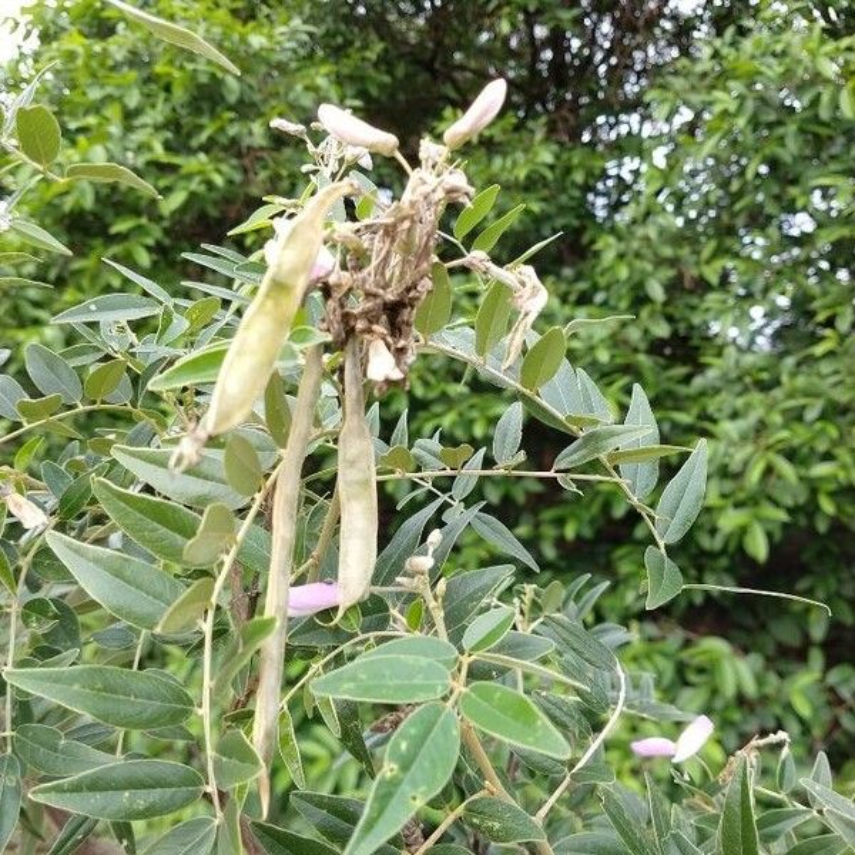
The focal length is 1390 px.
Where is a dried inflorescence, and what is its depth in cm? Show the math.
Pixel: (389, 270)
Edge pixels: (372, 378), (432, 153)
Size in pixels = sqrt((432 - 372)^2 + (378 - 153)^2) = 233 px
Physical size ≈ 5.0 cm
Distance = focal length * physical size / size in pixels = 1390 * 5.0 / 233 = 29.8 cm
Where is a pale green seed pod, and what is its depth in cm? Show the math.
Pixel: (355, 489)
Edge pixels: (352, 338), (358, 600)
Size in pixels = sqrt((358 - 352)^2 + (600 - 338)^2) = 262 px
Physical size ≈ 5.6 cm
Distance = focal length * physical size / size in pixels = 1390 * 5.6 / 262 = 29.7 cm
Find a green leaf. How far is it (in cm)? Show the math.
Pixel: (124, 790)
Edge pixels: (30, 797), (203, 784)
Size in pixels = sqrt((203 - 30)^2 + (797 - 784)^2) = 173 px
Physical size ≈ 3.8 cm
Distance = focal length * physical size / size in pixels = 1390 * 3.8 / 173 = 30.5 cm
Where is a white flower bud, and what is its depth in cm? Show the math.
Pixel: (355, 130)
Edge pixels: (318, 111), (396, 150)
Size in pixels = sqrt((396 - 318)^2 + (150 - 111)^2) = 87 px
Physical size ≈ 2.1 cm
Distance = focal length * physical size / size in pixels = 1390 * 2.1 / 87 = 33.6 cm
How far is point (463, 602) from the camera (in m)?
0.39
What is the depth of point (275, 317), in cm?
26.4
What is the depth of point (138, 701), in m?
0.30
